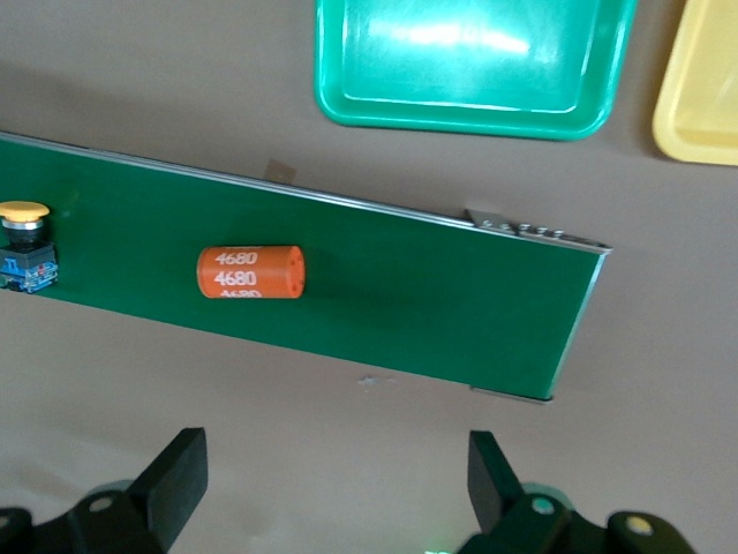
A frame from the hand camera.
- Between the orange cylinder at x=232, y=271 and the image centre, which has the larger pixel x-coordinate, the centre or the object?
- The centre.
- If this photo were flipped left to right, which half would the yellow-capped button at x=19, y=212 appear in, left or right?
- Right.
